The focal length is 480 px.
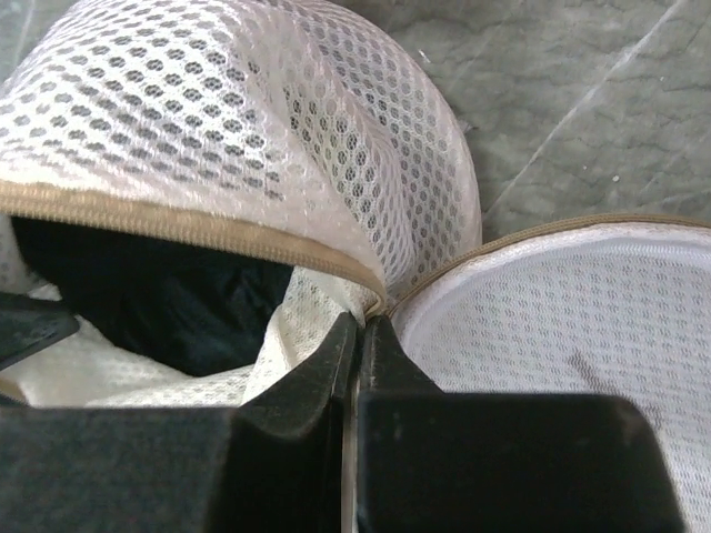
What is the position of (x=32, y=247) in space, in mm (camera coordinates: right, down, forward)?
(-122, -7, 189)

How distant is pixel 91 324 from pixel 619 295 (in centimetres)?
19.3

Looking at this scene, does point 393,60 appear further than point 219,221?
Yes

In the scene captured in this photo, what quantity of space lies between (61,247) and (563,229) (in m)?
0.18

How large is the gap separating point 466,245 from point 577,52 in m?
0.07

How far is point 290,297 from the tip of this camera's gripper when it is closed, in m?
0.03

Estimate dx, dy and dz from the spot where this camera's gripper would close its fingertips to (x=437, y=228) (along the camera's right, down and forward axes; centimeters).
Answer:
(2.3, -3.1, 0.9)

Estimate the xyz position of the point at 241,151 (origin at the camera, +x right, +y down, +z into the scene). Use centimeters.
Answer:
(-2.3, -2.3, 10.0)

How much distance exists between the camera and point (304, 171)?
105 millimetres

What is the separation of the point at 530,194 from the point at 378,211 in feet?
0.22

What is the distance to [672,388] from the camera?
147 mm

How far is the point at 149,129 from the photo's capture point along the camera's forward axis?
3.74 inches

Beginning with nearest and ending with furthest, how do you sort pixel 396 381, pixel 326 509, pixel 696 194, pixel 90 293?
pixel 326 509, pixel 396 381, pixel 696 194, pixel 90 293

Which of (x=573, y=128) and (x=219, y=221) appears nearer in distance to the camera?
(x=219, y=221)

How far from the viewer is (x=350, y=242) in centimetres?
11.4

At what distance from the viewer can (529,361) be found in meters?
0.16

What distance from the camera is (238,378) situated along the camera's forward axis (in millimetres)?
173

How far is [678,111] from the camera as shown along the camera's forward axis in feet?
0.47

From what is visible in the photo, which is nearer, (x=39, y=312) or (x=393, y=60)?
(x=393, y=60)

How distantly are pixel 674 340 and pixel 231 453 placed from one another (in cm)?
15.4

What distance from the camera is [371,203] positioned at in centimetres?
12.9

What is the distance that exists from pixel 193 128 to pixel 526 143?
0.375 feet

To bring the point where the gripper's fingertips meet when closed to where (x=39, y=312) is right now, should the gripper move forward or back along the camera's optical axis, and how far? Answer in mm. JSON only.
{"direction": "forward", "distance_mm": 19}

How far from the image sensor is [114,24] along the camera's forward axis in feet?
0.34

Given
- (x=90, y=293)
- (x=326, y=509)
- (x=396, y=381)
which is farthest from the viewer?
(x=90, y=293)

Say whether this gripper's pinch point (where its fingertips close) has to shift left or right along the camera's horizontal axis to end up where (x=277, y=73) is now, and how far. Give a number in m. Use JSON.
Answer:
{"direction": "left", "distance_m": 0.021}

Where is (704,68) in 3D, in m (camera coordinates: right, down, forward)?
(0.106, -0.060, 0.138)
